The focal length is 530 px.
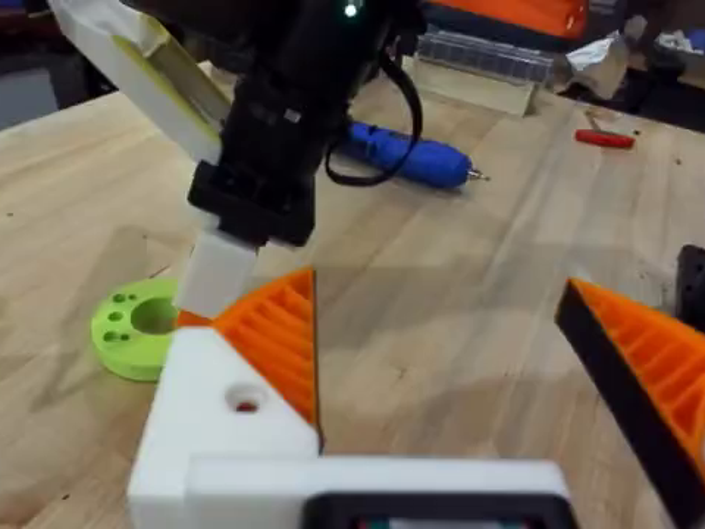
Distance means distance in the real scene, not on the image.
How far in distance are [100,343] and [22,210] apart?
21.8cm

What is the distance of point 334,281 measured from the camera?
0.45m

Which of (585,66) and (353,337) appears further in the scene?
(585,66)

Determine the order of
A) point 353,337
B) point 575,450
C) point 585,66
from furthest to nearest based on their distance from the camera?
point 585,66, point 353,337, point 575,450

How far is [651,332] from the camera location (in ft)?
0.47

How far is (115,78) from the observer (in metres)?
0.24

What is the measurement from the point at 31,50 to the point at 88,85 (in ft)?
2.20

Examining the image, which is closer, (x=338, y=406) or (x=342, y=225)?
(x=338, y=406)

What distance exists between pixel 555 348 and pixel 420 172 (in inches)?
9.78

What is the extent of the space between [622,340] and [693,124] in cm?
167.1

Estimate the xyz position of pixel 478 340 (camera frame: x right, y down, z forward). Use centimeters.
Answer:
(9.7, 5.9, 42.1)

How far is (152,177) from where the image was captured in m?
0.55

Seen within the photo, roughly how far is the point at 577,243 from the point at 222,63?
1.895 ft

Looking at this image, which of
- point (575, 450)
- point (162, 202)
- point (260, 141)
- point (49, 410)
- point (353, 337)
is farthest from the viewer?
point (162, 202)

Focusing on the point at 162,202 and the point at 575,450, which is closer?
the point at 575,450

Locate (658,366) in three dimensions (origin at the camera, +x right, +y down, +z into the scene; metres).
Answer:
(0.074, 0.025, 0.135)

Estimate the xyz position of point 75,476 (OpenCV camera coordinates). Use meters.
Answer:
(-0.154, 0.118, 0.285)

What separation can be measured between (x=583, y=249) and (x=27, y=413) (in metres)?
0.50

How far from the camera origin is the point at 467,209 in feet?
1.90

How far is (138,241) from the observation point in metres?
0.46

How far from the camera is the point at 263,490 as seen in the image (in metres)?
0.09

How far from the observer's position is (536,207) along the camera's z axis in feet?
1.98

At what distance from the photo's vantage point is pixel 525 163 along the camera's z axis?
690 millimetres
